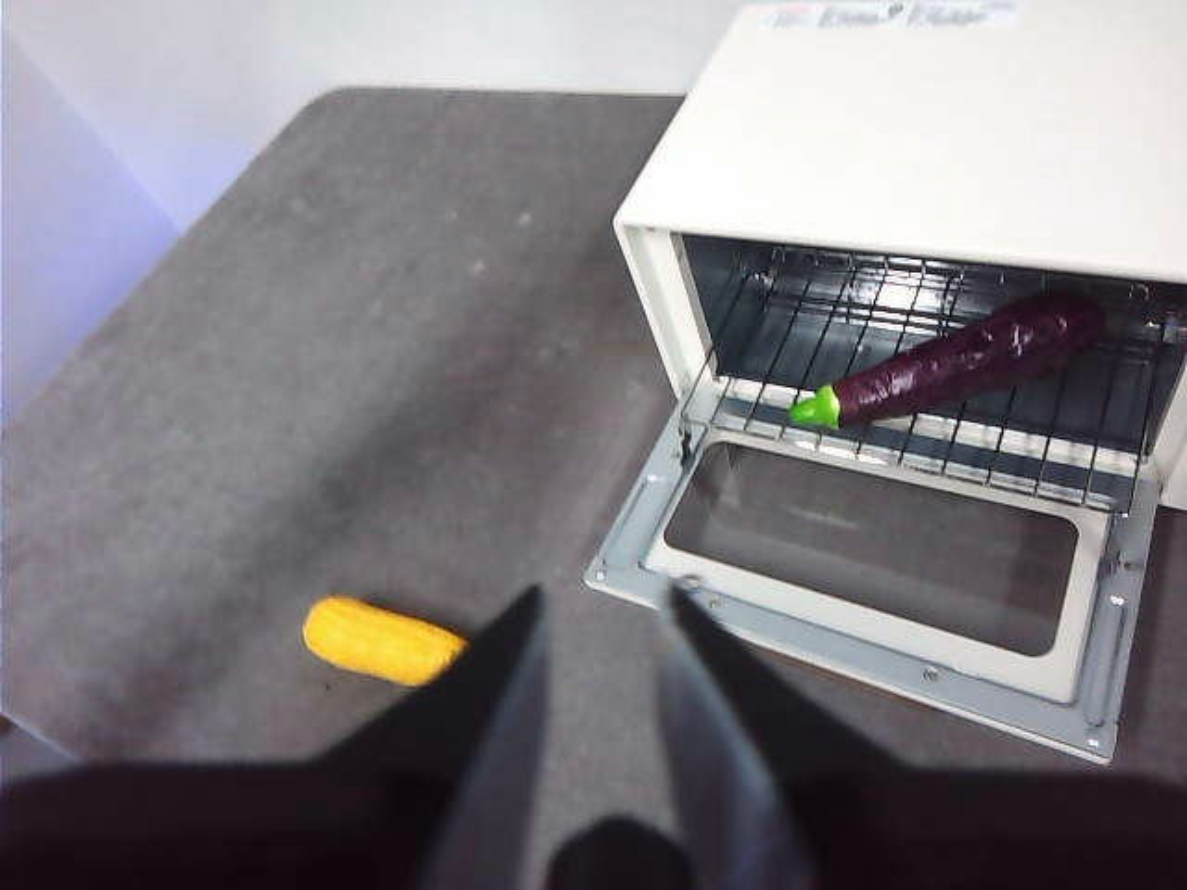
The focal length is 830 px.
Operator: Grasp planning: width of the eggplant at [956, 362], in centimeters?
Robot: 3.9
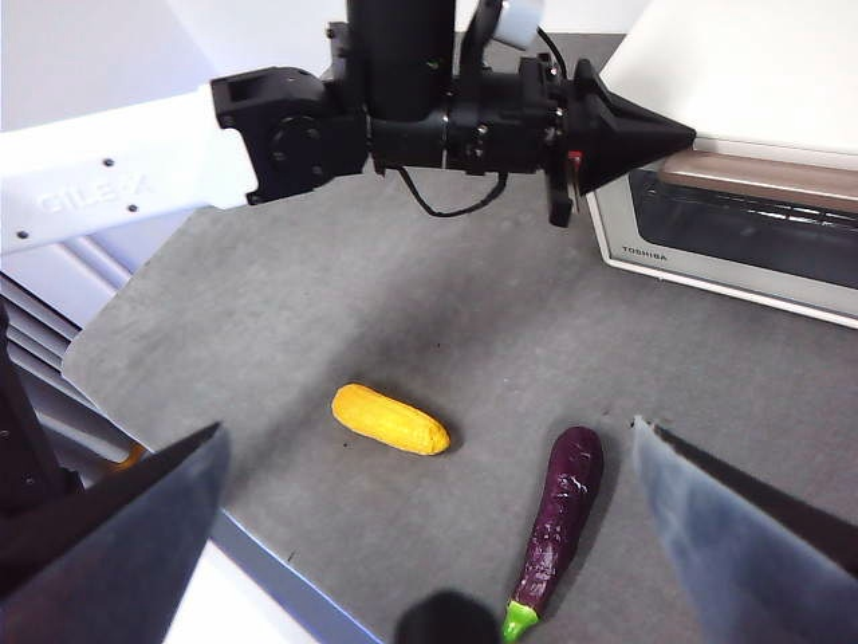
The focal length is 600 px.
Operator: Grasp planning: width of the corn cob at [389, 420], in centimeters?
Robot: 4.2
